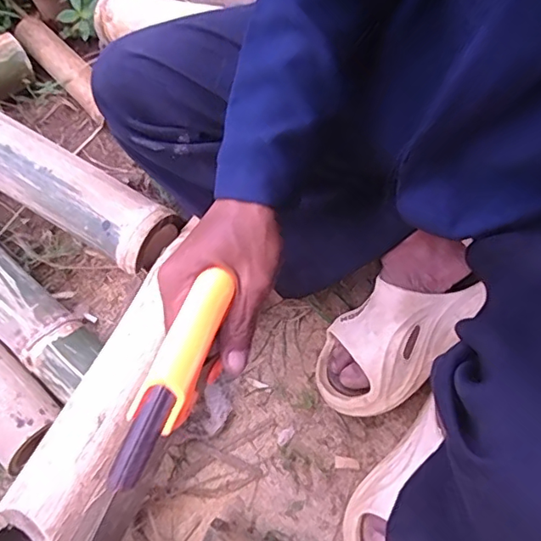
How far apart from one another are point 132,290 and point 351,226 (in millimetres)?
289

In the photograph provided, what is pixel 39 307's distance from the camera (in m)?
0.601

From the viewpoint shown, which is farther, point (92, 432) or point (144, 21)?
point (144, 21)

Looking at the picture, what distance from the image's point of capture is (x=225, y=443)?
1.989 ft

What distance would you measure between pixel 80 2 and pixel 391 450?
2.424ft

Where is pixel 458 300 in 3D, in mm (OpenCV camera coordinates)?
(199, 30, 575)

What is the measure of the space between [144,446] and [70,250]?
16.97 inches

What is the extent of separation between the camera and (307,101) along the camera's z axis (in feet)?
1.179

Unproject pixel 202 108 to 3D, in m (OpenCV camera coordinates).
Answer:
(-0.064, -0.153, 0.488)

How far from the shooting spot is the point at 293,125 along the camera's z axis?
1.175 feet

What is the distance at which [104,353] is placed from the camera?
51.9cm

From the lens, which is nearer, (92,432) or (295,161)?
(295,161)

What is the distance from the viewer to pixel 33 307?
1.962ft

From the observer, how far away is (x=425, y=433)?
21.61 inches

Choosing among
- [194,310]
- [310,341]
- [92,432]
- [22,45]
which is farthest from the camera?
[22,45]

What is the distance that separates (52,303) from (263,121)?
386 mm

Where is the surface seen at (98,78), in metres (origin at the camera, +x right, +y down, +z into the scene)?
(-0.171, -0.190, 0.507)

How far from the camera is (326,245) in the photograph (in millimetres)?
565

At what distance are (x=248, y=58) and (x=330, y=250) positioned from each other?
0.843ft

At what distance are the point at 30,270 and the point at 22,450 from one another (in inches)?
9.49

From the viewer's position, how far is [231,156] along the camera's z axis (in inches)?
14.13

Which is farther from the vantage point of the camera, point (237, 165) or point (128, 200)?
point (128, 200)

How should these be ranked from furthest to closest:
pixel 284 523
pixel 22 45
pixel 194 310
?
1. pixel 22 45
2. pixel 284 523
3. pixel 194 310
